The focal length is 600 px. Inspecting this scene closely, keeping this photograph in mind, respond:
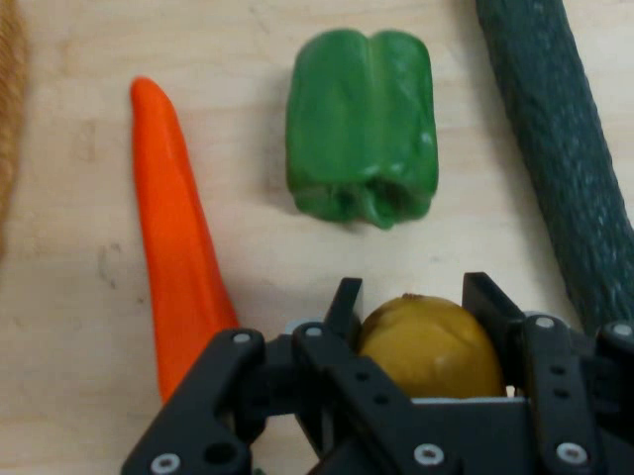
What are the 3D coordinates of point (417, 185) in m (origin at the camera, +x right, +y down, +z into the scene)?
(0.042, -0.021, 0.250)

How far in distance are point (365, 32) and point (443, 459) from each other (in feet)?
0.88

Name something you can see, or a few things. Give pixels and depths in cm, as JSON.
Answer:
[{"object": "long dark cucumber", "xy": [564, 168], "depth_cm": 27.0}, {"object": "red-orange carrot", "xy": [177, 268], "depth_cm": 26.0}, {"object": "round yellow-brown fruit", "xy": [430, 346], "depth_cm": 15.5}, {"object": "green bell pepper", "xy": [363, 124], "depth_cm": 24.6}]

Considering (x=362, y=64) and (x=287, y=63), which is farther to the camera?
(x=287, y=63)

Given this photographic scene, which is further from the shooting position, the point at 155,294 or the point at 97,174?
the point at 97,174

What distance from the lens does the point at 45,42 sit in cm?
32.1

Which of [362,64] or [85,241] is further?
[85,241]

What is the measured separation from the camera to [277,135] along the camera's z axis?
0.31 m

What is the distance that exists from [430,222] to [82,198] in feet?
0.57

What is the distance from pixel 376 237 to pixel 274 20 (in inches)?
5.12

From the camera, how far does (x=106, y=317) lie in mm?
286

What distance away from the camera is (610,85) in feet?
1.00

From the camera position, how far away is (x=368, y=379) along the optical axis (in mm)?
116

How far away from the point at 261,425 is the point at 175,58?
0.23 m

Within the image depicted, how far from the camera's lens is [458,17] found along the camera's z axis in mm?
319

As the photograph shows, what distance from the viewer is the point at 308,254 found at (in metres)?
0.29

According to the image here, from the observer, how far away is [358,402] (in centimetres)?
10.9

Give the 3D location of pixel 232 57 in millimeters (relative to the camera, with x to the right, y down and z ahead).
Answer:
(-45, -94, 317)
